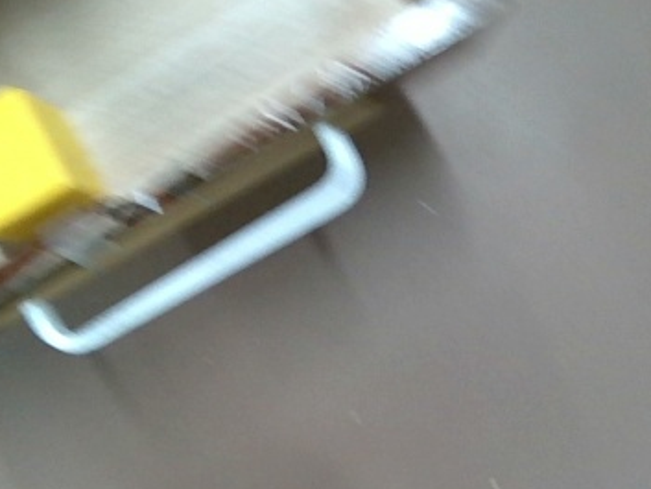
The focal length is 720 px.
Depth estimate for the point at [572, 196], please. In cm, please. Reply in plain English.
Looking through the camera, the point at [572, 196] is about 46.0 centimetres away.
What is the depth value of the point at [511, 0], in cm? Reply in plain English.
Seen from the camera, the point at [511, 0] lies at a depth of 47.1 centimetres.
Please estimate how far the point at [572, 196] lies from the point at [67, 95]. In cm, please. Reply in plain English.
The Euclidean distance from the point at [572, 196] to the point at [67, 95] measures 30.4 centimetres.
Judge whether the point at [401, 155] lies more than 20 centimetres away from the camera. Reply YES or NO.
YES
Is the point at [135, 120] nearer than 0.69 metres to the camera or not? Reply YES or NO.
YES
